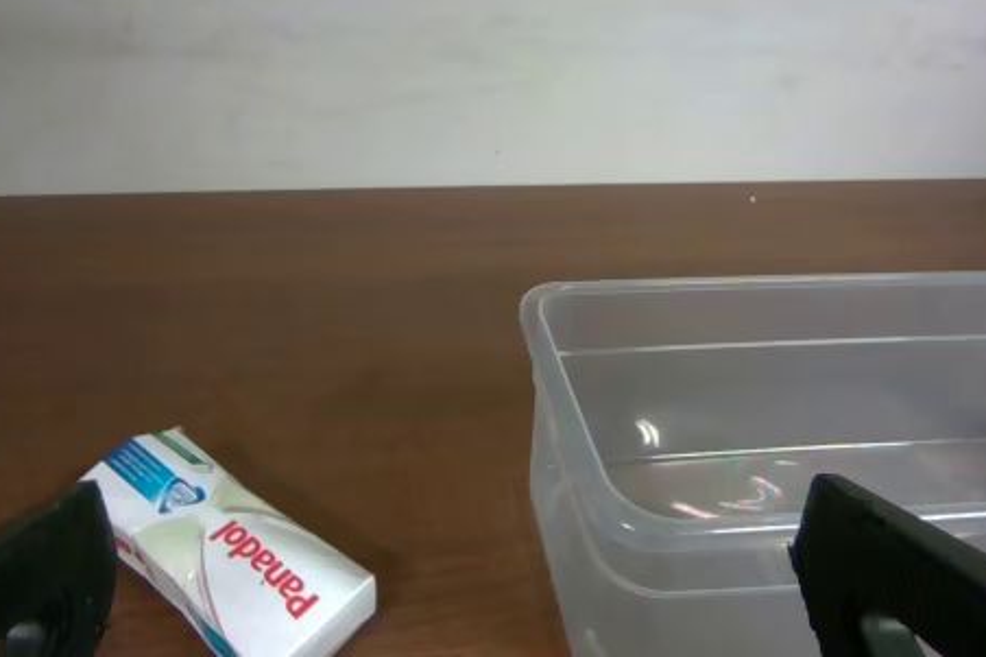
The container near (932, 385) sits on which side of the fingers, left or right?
Hmm, right.
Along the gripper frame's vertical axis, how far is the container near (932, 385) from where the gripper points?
Move the gripper 13.2 cm down.
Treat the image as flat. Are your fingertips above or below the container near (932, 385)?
In the image, the fingertips are below the container near (932, 385).
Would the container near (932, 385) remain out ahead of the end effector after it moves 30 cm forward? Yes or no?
No
